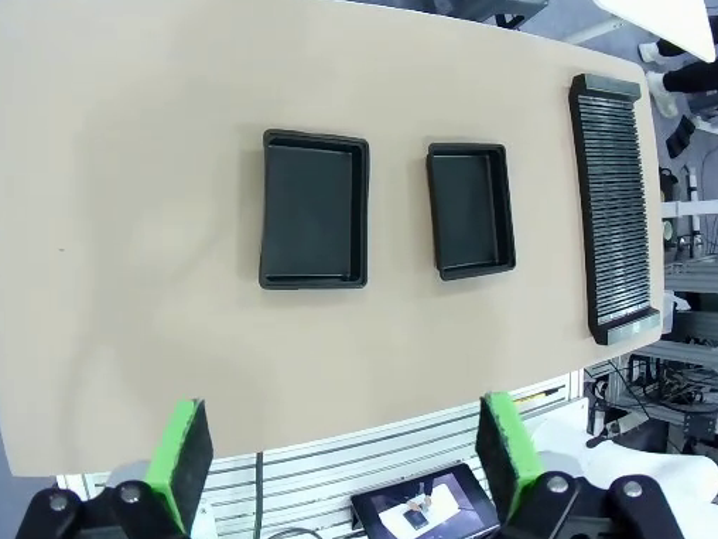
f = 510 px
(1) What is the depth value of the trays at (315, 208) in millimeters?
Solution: 642
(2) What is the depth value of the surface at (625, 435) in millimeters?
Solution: 2213
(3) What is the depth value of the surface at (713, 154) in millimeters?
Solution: 2584
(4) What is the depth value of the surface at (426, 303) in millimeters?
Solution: 718
